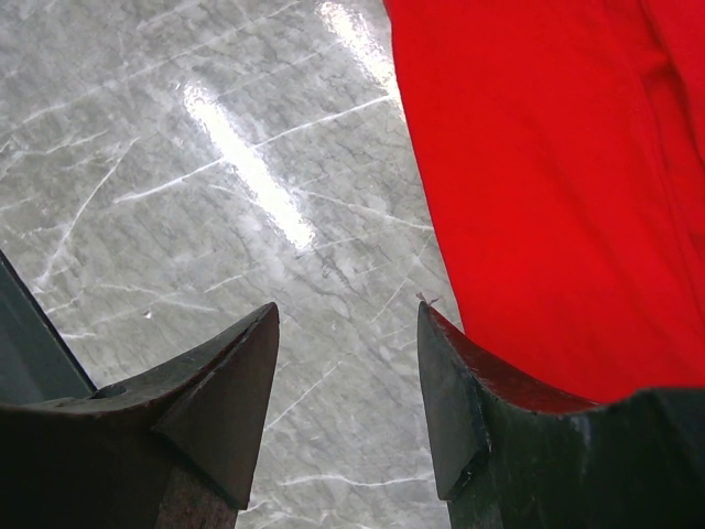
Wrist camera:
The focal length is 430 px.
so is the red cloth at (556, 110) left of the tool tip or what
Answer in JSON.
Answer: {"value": false}
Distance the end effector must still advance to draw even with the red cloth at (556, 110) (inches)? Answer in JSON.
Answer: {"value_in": 4.9}
